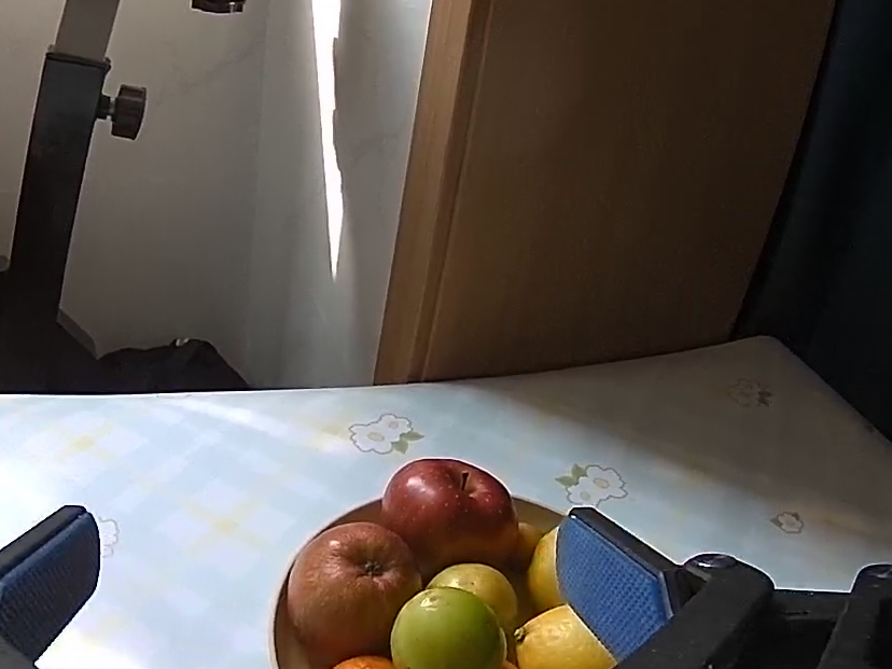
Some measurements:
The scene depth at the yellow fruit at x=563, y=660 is 13 in.
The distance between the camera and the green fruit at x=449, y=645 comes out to 12 in.
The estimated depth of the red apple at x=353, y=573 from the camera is 14 in.
